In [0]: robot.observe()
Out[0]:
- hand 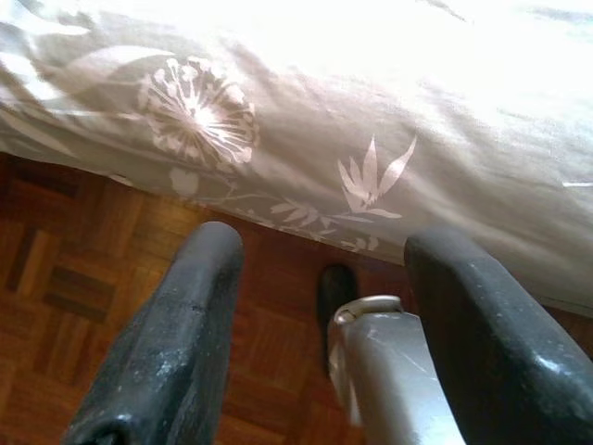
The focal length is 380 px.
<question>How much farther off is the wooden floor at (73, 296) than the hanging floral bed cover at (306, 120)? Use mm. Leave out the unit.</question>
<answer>465</answer>
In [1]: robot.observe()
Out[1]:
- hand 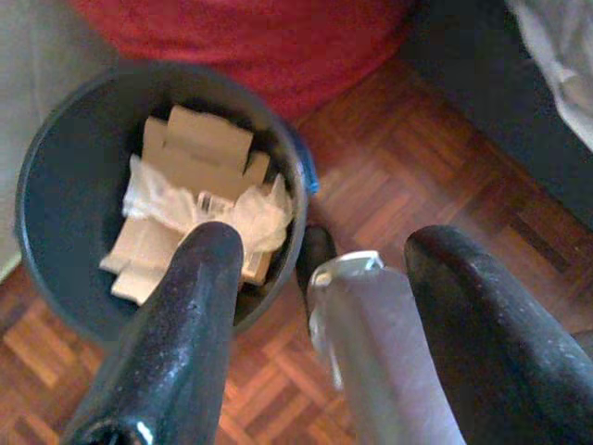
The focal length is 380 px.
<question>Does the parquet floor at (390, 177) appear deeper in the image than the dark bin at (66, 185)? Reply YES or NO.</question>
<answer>YES.</answer>
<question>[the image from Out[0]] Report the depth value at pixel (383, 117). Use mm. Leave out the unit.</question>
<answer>236</answer>
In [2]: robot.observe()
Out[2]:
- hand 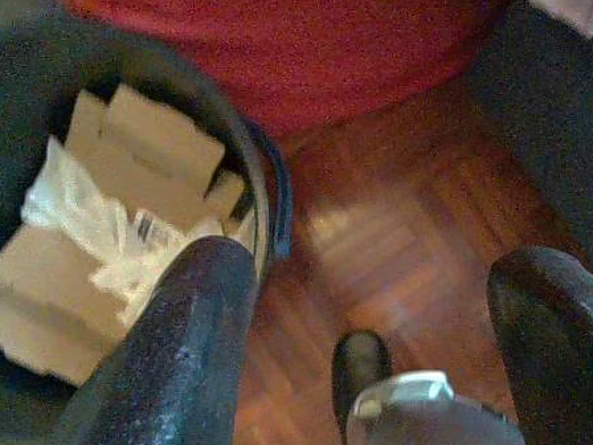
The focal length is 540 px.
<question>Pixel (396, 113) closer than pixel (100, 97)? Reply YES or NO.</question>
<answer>NO.</answer>
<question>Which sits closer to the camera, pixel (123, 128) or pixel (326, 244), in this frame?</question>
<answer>pixel (123, 128)</answer>
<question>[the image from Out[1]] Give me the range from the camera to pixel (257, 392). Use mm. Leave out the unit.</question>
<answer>639</answer>
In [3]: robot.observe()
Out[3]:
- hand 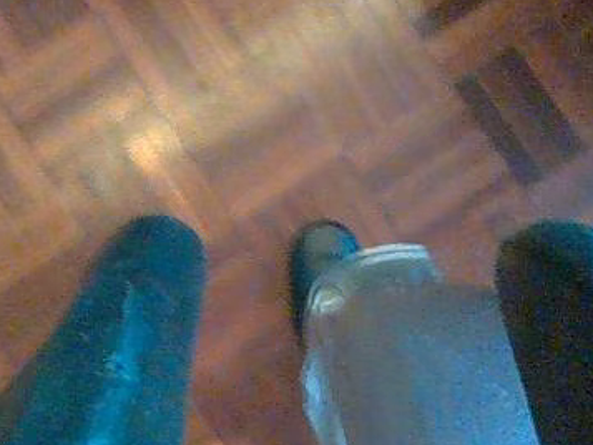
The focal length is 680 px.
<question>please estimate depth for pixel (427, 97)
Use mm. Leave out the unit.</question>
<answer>653</answer>
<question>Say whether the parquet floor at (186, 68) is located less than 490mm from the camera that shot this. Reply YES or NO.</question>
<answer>NO.</answer>
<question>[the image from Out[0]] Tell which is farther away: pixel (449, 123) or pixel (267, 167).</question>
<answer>pixel (267, 167)</answer>
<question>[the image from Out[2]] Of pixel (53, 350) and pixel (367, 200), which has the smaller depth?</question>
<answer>pixel (53, 350)</answer>
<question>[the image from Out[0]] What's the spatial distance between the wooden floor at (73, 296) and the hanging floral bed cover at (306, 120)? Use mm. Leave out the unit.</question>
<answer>667</answer>
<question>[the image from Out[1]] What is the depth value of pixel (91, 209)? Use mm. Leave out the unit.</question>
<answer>467</answer>
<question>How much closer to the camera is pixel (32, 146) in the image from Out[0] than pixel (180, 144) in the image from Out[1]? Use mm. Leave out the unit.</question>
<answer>153</answer>
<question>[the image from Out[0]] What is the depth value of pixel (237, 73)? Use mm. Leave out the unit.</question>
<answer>248</answer>
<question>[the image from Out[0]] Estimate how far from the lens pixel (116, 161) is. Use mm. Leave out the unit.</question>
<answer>317</answer>
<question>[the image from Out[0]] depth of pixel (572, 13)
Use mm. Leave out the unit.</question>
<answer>226</answer>
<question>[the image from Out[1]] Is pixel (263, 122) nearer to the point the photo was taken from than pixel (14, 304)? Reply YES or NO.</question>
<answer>YES.</answer>
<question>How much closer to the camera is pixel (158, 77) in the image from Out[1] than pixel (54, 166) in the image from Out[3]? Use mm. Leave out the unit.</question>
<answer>252</answer>
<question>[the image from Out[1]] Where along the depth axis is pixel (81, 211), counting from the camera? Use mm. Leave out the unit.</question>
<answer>453</answer>
